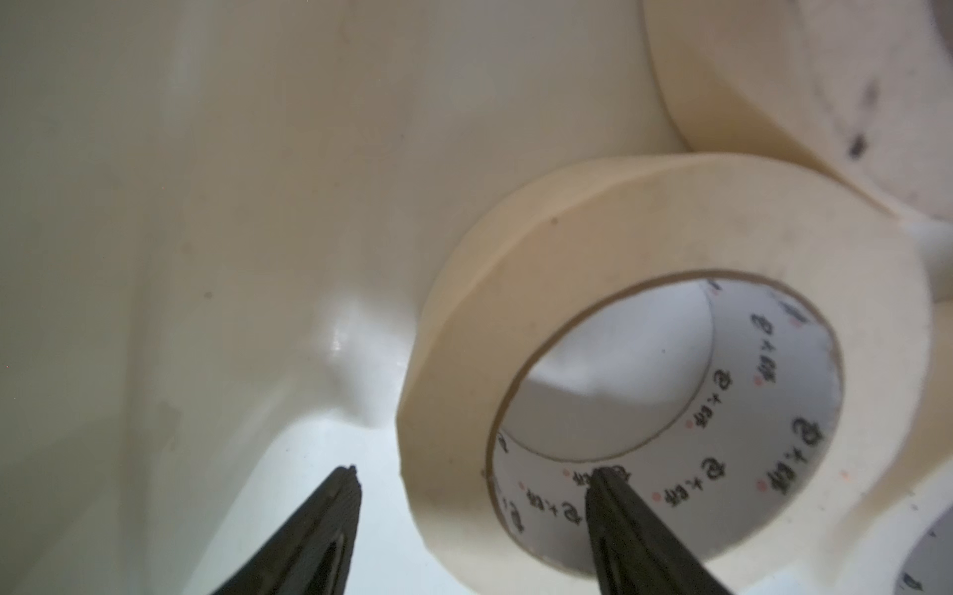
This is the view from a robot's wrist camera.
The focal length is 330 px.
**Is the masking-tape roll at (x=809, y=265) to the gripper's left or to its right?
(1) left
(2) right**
2

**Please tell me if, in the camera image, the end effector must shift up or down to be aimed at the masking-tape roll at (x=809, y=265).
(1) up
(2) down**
1

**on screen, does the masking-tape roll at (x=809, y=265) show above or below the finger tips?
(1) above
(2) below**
1

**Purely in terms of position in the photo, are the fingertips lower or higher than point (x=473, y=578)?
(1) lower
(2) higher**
2

